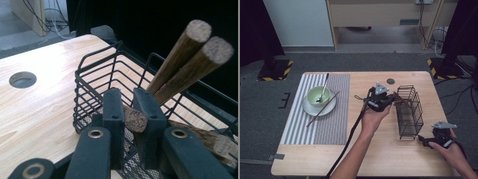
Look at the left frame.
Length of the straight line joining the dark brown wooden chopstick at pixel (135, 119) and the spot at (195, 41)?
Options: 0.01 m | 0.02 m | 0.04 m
0.04 m

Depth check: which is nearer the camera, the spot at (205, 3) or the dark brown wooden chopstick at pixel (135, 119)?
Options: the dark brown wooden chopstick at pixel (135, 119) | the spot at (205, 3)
the dark brown wooden chopstick at pixel (135, 119)

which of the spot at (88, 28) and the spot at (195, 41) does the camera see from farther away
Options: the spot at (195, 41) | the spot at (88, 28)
the spot at (88, 28)

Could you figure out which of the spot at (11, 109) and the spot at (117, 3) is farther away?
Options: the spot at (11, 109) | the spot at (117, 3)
the spot at (117, 3)

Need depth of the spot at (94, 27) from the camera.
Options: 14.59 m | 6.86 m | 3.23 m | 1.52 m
1.52 m

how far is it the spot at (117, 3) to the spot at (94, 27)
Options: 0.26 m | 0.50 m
0.26 m

